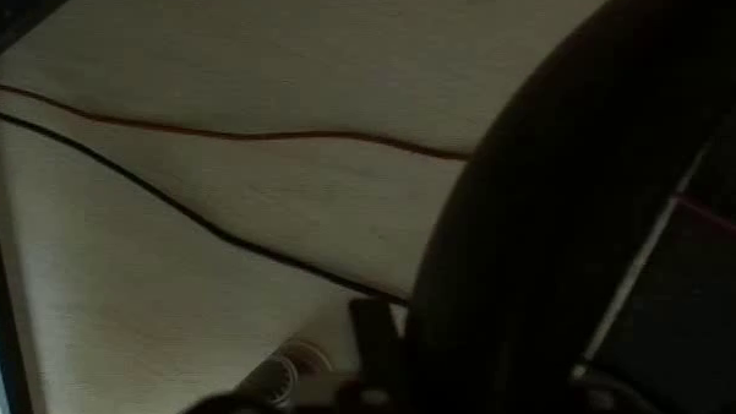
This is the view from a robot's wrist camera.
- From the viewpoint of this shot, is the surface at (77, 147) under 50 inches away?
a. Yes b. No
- a
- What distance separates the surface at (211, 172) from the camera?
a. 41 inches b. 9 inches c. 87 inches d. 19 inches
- d
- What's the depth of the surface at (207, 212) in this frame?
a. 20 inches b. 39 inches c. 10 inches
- a
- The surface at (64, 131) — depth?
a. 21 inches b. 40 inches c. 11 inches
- a
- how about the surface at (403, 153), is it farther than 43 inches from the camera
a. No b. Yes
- a
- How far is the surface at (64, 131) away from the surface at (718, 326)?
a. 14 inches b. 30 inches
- a
